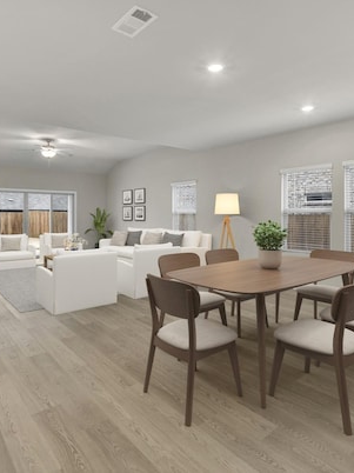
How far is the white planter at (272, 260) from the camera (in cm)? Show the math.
Edge pixels: (259, 259), (282, 259)
Real span ≈ 18.7 cm
Span in pixels = 282 - 259 = 23 px
Focal length ≈ 320 px
Distance from the camera = focal length · real span / span in pixels = 320 · 18.7 / 23 = 260.2 cm
